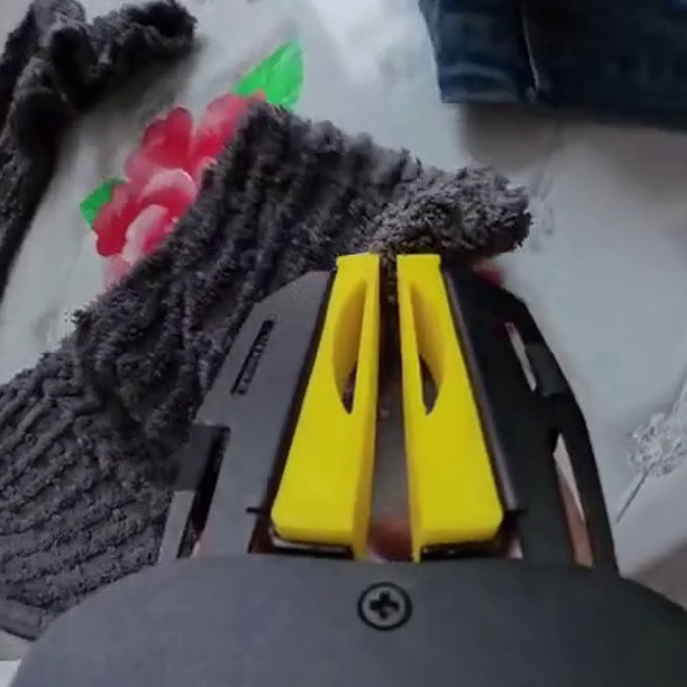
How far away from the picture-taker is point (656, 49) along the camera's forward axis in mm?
154

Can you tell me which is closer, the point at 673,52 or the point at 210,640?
the point at 210,640

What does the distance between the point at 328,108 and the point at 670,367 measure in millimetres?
259

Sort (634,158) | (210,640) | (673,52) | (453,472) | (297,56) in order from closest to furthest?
(210,640), (453,472), (673,52), (634,158), (297,56)

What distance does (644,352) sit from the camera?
199mm

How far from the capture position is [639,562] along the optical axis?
0.197 meters

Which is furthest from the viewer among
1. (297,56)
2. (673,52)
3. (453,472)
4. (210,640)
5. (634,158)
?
(297,56)

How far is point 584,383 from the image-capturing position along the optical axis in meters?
0.210

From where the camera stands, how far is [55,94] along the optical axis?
31.3cm

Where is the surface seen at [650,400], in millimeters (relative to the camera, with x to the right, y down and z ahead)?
(160, 36, 198)

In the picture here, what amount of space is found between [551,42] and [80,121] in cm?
41.8

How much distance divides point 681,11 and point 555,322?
169 millimetres

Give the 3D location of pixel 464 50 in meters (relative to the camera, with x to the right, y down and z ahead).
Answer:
(0.063, -0.153, 0.191)

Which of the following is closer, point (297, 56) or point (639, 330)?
point (639, 330)

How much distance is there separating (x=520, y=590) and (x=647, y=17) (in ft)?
0.759

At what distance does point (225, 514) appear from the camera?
67 millimetres

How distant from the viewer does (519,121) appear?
0.717 feet

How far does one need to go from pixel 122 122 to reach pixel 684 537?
0.510 m

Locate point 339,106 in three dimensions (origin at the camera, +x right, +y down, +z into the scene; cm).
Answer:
(-0.4, -15.2, 25.6)

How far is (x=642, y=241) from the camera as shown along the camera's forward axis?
7.79 inches

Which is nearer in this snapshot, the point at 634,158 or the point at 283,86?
the point at 634,158

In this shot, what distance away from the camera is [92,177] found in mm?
339

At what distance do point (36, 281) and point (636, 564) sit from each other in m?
0.516
